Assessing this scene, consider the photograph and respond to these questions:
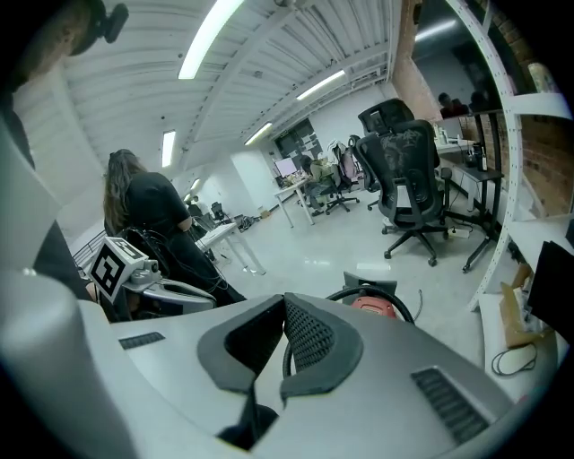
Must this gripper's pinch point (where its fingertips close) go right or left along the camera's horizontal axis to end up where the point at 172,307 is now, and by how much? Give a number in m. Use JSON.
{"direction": "left", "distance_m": 0.144}

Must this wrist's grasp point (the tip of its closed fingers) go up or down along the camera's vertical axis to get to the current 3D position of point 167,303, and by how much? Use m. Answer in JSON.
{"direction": "down", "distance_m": 0.050}

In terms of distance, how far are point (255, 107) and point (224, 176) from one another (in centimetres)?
260.5

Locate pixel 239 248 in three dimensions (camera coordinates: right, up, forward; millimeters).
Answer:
(-1007, -496, 2905)

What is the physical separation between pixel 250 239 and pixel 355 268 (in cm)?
255.0

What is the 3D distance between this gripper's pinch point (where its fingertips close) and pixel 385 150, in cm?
103.8

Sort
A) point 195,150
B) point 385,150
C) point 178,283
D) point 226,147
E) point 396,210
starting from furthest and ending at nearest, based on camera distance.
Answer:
point 226,147, point 195,150, point 396,210, point 385,150, point 178,283

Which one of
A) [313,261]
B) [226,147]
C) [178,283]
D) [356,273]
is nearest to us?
[178,283]

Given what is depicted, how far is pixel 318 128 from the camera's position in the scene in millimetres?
4141

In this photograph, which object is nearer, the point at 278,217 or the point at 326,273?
the point at 326,273

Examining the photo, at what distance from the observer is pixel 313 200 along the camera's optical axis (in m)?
2.596

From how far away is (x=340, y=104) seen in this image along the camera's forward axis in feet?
10.853

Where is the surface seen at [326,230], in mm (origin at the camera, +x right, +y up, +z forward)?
(639, -68, 2034)

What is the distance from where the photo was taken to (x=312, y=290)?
1.165 metres

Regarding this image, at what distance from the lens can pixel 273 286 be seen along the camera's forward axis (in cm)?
144.7

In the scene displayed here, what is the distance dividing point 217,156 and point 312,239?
14.565 feet

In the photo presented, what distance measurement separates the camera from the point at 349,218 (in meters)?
2.029

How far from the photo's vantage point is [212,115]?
85.53 inches

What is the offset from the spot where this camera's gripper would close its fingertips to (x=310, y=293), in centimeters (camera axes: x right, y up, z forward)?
(24.5, -55.6, 103.7)

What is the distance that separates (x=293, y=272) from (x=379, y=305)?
3.770 ft

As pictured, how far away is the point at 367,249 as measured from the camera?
128.1 cm

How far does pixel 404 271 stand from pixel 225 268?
2619mm

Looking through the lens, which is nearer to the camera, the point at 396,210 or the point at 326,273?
the point at 396,210

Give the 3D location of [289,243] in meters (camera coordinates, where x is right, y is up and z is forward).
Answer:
(0.078, -0.278, 2.209)

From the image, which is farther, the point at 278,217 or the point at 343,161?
the point at 278,217

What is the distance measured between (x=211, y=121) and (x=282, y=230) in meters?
2.952

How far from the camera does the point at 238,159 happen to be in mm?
4161
